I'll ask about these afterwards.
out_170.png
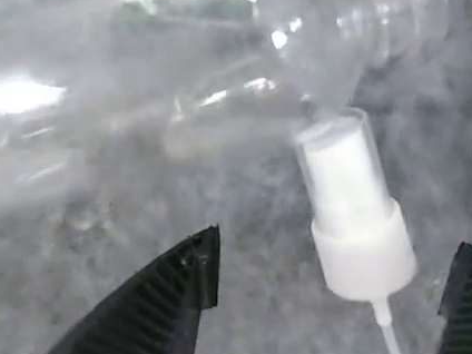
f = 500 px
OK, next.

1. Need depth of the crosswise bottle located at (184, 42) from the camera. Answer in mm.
about 118 mm
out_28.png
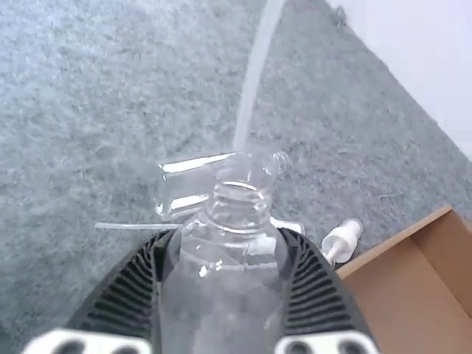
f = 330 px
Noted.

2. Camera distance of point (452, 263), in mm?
about 275 mm
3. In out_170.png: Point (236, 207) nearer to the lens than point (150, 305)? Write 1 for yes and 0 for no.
0
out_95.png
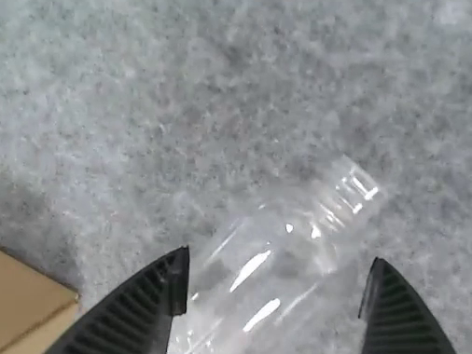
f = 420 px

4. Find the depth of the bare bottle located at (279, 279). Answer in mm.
about 155 mm
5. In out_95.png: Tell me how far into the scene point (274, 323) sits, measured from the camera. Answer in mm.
about 157 mm
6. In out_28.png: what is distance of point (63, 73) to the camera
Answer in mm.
about 265 mm
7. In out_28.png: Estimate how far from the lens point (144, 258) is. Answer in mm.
about 104 mm
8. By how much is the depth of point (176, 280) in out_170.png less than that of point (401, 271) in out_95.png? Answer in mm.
30 mm
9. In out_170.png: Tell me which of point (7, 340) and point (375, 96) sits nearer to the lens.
point (375, 96)
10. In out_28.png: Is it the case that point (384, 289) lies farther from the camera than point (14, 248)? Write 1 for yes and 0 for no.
1
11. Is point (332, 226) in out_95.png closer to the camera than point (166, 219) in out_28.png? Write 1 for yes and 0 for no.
1
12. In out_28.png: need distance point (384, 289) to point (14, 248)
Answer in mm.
about 258 mm
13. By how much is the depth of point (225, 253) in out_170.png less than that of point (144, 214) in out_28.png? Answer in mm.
88 mm
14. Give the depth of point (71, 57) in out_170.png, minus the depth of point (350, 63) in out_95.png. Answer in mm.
-20 mm
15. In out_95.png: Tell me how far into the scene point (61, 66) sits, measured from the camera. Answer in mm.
about 166 mm
